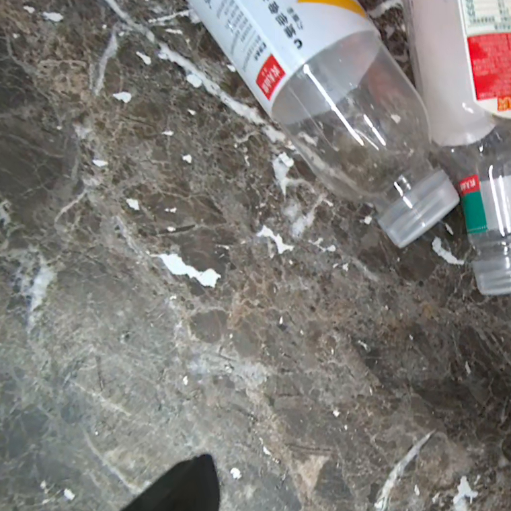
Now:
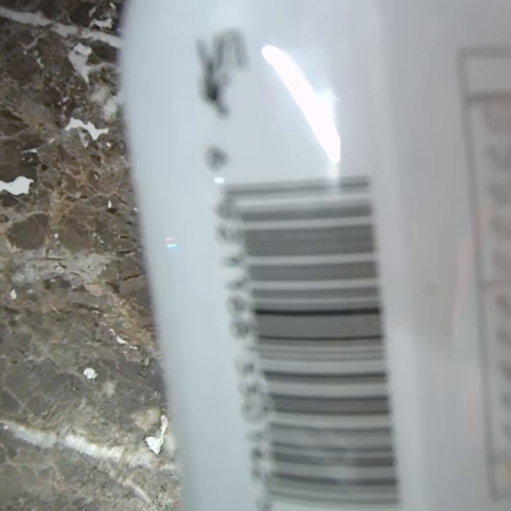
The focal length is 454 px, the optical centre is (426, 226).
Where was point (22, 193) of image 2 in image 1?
[209, 286]
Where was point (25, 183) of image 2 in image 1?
[213, 277]
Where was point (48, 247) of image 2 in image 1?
[222, 345]
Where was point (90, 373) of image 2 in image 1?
[236, 473]
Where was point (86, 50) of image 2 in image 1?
[289, 162]
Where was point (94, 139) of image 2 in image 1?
[279, 253]
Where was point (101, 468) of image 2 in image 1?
out of view
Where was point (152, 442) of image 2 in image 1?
out of view
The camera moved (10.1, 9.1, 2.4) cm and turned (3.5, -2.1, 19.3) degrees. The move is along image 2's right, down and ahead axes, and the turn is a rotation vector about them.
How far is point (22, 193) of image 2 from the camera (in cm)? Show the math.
Match in image 1: (209, 286)
Lens distortion: small
Without the rotation = (209, 286) rotated by (-3.5, 2.1, -19.3) degrees = (262, 379)
Shift in x = 262 - 22 = 240 px
Pixels from centre = 262 - 426 = -164 px
Depth = (focal length * move right - pixels from centre * move ahead) / shift = (454 * 10.1 - (-164) * 2.4) / 240 = (4585.4 - (-393.6)) / 240 = 4979 / 240 = 20.7 cm
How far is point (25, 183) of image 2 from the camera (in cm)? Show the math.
Match in image 1: (213, 277)
Lens distortion: small
Without the rotation = (213, 277) rotated by (-3.5, 2.1, -19.3) degrees = (263, 369)
Shift in x = 263 - 25 = 238 px
Pixels from centre = 263 - 426 = -163 px
Depth = (focal length * move right - pixels from centre * move ahead) / shift = (454 * 10.1 - (-163) * 2.4) / 238 = (4585.4 - (-391.2)) / 238 = 4976.6 / 238 = 20.9 cm
